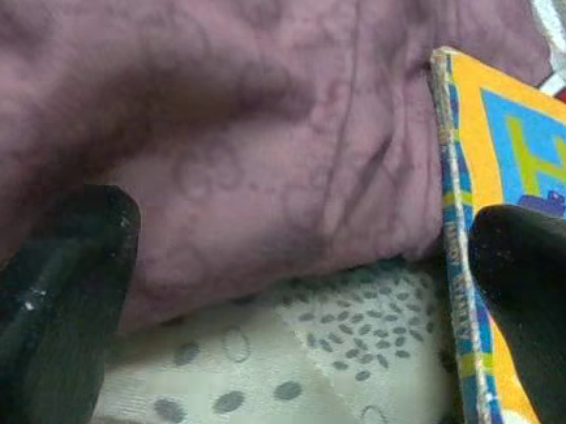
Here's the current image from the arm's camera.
### Which one is less deep in the scene, the surface at (500, 48) or the surface at (38, 101)?
surface at (38, 101)

### In terms of distance from the camera, does the surface at (46, 278) exceed the surface at (150, 399)?
no

### distance from the surface at (500, 48) to the surface at (46, 278), in centimeters? No need to be exact.
26

### how far away is the surface at (54, 320) from the camera in this shot
In centimeters, please. No need to be exact.
6

### the surface at (95, 308) further from lens than the surface at (373, 375)
no

